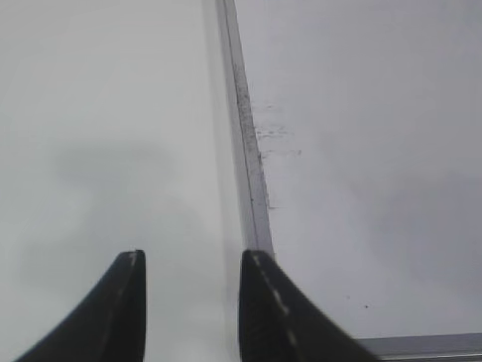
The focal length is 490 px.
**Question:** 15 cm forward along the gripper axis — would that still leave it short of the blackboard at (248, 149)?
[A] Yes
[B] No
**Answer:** [A] Yes

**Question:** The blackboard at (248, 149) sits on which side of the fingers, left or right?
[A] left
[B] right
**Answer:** [B] right

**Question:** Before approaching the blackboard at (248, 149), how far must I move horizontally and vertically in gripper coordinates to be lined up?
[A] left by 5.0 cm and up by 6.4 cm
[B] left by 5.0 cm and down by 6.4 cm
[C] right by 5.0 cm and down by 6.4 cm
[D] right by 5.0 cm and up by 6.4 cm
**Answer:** [C] right by 5.0 cm and down by 6.4 cm

